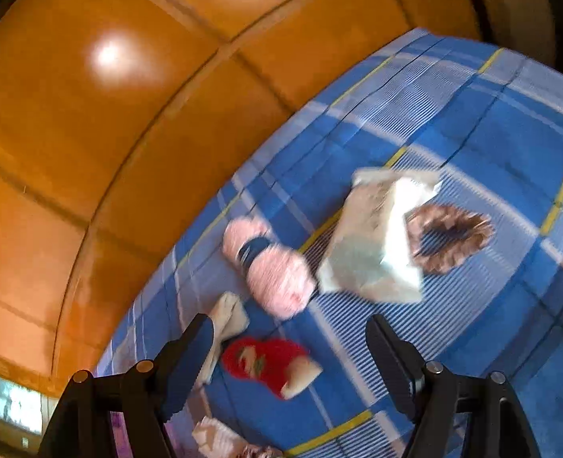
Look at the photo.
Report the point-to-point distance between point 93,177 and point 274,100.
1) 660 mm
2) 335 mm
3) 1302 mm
2
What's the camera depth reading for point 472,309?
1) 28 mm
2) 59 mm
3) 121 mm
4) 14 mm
3
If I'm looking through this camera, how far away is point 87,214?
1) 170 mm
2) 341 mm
2
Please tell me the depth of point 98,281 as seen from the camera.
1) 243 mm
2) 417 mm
2
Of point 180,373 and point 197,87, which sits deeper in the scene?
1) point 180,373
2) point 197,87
2
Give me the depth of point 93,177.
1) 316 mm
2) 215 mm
1
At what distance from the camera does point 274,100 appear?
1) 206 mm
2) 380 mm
2
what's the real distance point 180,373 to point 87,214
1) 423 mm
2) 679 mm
1
